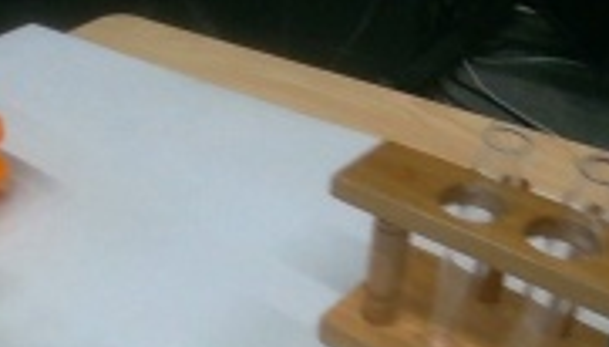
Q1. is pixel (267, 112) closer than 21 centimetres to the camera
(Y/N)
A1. N

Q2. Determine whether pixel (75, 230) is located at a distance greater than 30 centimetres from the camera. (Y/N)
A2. Y

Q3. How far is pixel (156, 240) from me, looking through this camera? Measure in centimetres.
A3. 37.2 centimetres from the camera.

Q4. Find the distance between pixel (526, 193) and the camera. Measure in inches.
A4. Roughly 10.2 inches from the viewpoint.

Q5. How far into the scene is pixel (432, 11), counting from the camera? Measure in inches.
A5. Approximately 71.3 inches.

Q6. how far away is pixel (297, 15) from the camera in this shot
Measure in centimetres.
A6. About 166.1 centimetres.

